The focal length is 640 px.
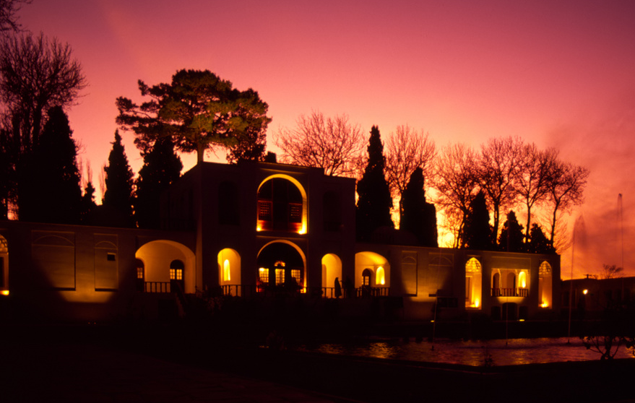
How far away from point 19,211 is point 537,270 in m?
30.2

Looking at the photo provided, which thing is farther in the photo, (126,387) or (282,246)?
(282,246)

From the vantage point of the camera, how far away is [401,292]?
111 ft

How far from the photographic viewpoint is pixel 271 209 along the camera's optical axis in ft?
101

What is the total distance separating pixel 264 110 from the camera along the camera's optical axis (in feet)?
127

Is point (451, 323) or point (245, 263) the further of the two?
point (245, 263)

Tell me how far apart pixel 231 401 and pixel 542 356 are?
10.5m

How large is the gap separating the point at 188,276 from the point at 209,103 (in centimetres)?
1128

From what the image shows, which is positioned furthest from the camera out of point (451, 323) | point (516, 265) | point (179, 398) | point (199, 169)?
point (516, 265)

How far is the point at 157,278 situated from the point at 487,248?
2262cm

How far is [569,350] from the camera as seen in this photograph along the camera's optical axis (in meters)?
17.4

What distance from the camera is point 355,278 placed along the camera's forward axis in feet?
115

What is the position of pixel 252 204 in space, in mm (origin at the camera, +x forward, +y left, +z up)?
(29937, 3011, -151)

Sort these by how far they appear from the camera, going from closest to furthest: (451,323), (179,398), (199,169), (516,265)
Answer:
(179,398) → (451,323) → (199,169) → (516,265)

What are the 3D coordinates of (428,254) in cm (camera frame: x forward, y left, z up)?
(3505, -604, -290)

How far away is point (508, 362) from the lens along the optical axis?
1331 cm

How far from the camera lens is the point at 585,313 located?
38.3 m

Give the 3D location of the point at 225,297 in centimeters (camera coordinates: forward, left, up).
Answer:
(2372, 336, -354)

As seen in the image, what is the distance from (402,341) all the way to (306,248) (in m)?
11.3

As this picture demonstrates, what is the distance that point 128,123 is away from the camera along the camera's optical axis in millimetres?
37269

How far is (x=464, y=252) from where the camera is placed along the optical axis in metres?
36.3

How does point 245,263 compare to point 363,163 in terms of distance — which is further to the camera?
point 363,163

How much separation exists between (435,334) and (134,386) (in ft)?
53.1
